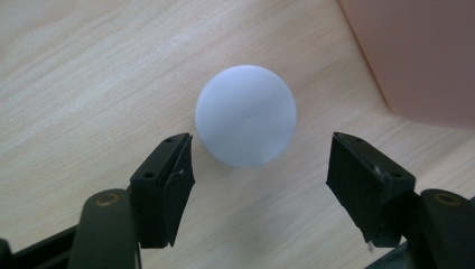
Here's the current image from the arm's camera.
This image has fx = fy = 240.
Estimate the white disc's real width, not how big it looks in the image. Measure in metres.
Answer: approximately 0.039 m
